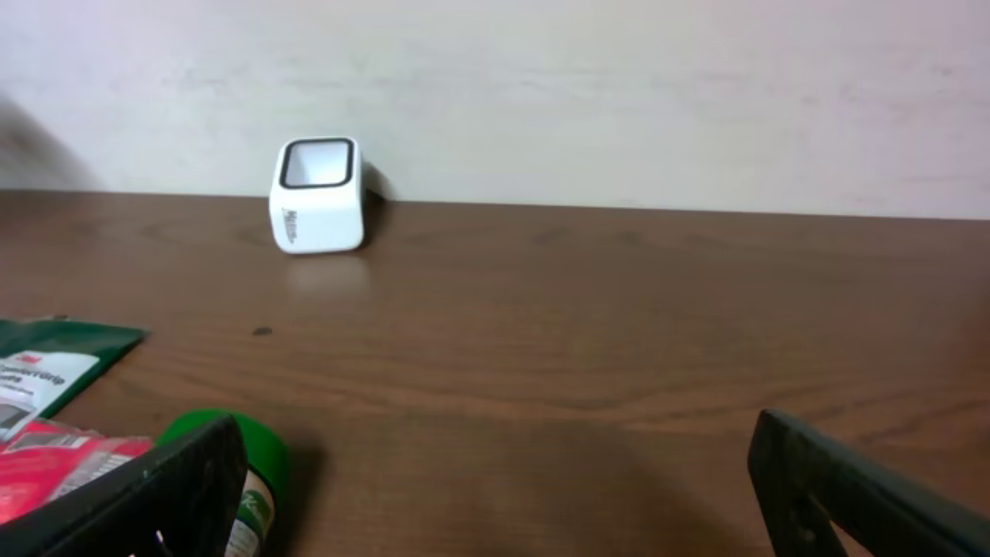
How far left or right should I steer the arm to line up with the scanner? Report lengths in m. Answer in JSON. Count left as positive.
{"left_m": 0.167}
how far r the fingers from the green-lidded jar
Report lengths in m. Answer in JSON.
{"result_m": 0.185}
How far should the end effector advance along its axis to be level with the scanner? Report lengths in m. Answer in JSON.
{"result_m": 0.401}
